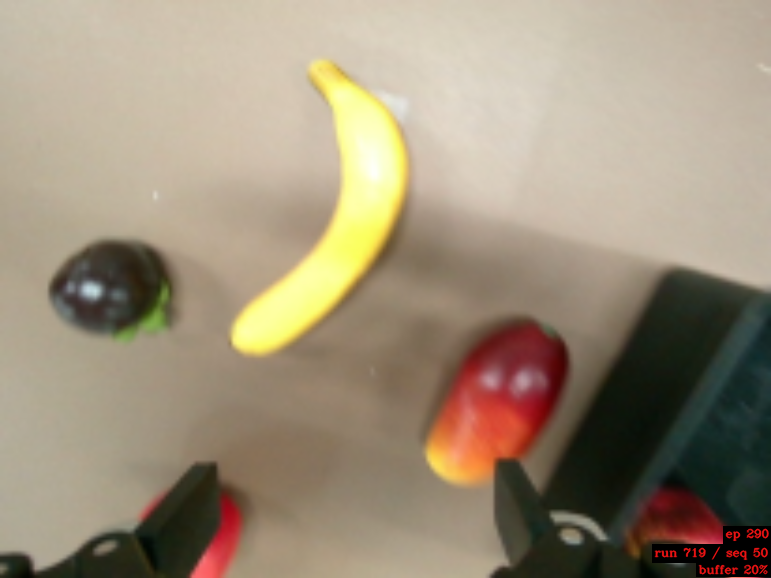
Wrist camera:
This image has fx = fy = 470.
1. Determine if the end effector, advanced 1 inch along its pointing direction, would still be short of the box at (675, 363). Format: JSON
{"value": true}
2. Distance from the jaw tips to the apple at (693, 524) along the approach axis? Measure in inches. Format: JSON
{"value_in": 4.8}
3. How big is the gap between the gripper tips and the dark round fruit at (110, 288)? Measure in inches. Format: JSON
{"value_in": 8.2}
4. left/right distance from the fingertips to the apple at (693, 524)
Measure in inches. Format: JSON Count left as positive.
{"left_in": -8.0}
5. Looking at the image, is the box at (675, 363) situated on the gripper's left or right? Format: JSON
{"value": "right"}
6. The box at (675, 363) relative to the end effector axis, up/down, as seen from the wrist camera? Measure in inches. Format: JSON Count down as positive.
{"down_in": -0.8}
